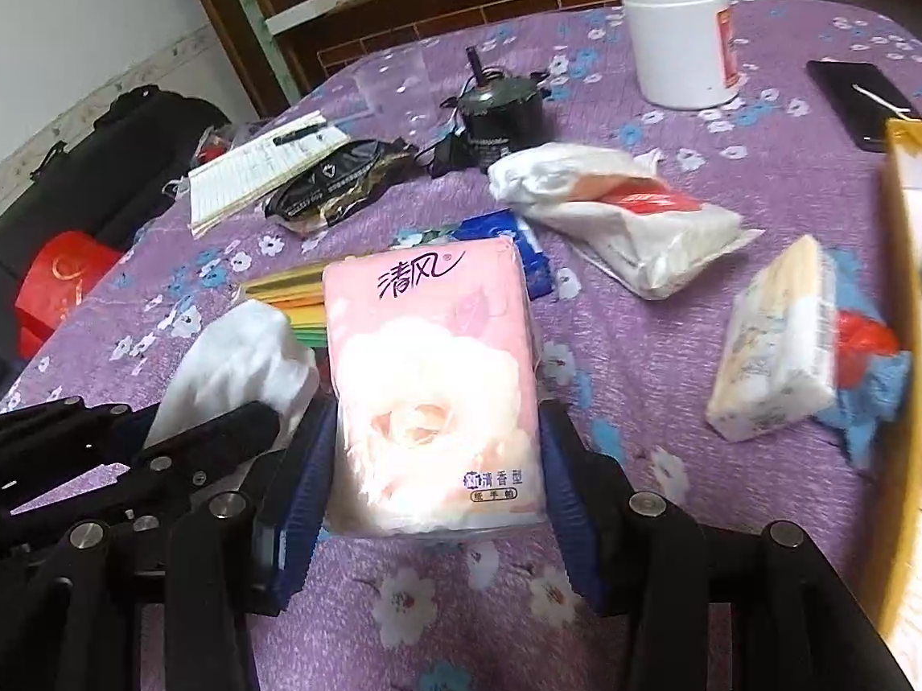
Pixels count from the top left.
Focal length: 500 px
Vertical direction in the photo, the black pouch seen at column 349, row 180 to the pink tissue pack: down.
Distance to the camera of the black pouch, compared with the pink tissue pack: farther.
